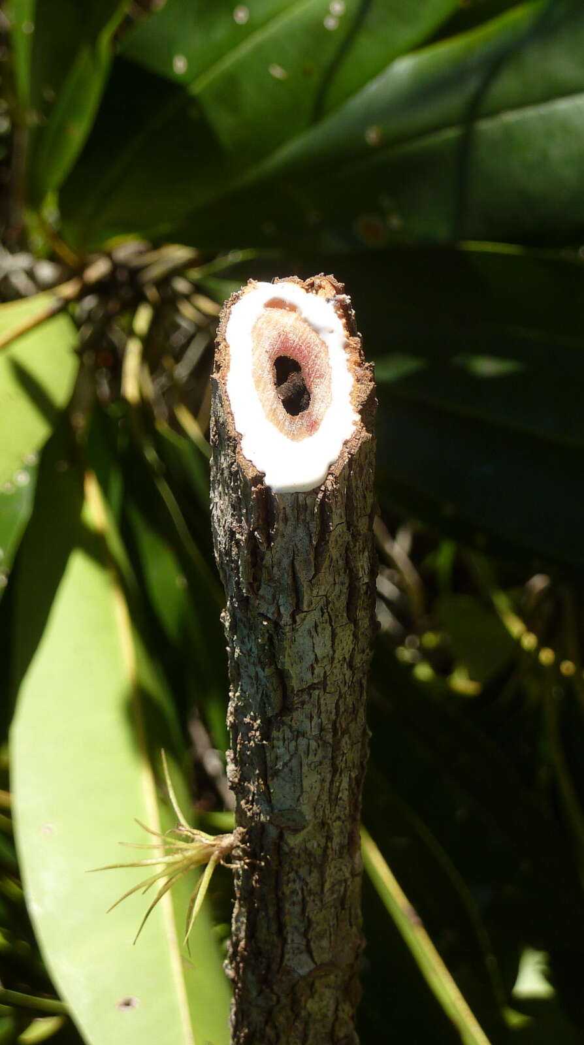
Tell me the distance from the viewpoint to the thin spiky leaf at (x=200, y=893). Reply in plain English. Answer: The camera depth at the thin spiky leaf at (x=200, y=893) is 23.0 centimetres.
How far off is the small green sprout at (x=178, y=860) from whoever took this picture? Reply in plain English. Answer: The range from the camera to the small green sprout at (x=178, y=860) is 23.2 centimetres.
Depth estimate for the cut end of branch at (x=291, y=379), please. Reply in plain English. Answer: Relative to the camera, the cut end of branch at (x=291, y=379) sits at a depth of 21.5 centimetres.
